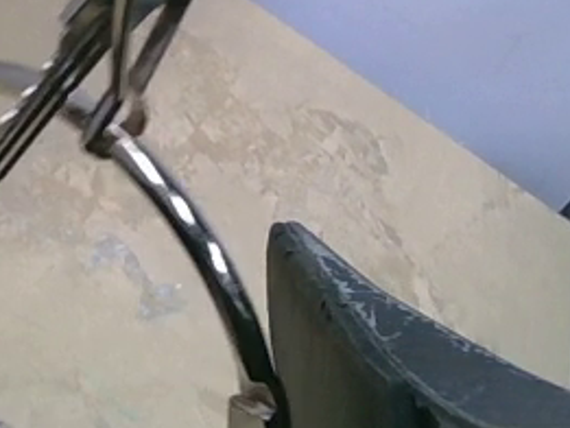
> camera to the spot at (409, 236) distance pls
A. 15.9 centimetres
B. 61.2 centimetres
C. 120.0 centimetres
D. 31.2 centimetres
B
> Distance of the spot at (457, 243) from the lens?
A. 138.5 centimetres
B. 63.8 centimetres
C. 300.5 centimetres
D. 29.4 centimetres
B
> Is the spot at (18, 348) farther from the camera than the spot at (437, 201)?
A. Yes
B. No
B
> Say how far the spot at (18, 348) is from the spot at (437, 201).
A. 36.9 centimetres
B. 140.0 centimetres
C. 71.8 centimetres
A
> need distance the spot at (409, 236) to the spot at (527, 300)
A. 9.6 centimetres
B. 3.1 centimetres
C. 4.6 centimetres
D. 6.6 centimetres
A
